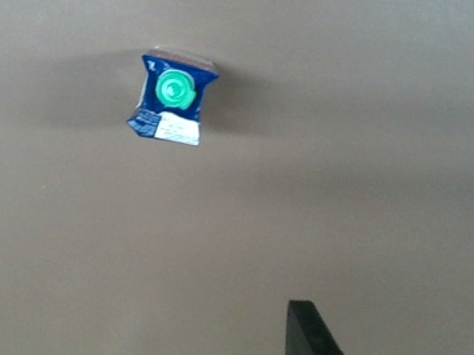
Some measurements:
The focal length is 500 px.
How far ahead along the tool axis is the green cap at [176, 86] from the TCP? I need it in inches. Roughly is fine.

11 inches

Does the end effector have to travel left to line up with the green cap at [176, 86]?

No

